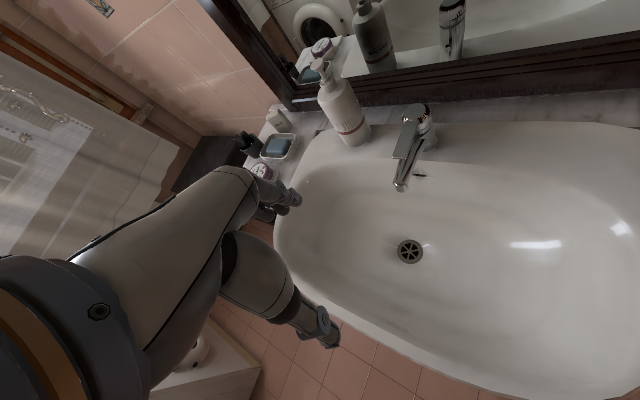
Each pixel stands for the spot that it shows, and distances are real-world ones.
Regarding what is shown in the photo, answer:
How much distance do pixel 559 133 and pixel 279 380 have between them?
1534 millimetres

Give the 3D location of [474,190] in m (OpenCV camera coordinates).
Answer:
(0.287, -0.018, 0.420)

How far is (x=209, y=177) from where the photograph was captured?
0.377 feet

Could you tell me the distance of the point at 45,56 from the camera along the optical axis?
36.80 inches

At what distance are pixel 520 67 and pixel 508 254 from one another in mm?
312

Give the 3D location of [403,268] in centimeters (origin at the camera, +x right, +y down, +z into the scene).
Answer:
(18.5, 15.2, 50.1)

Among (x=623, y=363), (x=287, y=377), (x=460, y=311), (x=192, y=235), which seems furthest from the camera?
(x=287, y=377)

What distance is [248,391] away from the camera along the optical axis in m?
1.249

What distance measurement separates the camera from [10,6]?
81.0 centimetres

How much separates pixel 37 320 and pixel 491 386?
0.401 meters

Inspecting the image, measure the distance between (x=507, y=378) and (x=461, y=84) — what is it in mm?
446

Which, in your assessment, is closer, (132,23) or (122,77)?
(132,23)

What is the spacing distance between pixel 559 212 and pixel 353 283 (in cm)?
36.8

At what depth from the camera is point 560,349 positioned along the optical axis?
0.295 m

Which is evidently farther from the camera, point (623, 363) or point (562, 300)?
point (562, 300)

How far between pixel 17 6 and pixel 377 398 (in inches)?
82.36

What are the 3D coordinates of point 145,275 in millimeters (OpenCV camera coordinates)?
(-48, 21, 63)

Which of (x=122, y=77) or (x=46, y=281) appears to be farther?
(x=122, y=77)

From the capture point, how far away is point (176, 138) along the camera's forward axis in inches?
55.38

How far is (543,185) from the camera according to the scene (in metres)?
0.337

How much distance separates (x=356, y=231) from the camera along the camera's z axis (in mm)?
584

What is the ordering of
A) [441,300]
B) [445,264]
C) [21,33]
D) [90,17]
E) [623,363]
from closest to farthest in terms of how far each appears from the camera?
[623,363]
[441,300]
[445,264]
[90,17]
[21,33]

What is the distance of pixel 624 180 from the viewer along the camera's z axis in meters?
0.289
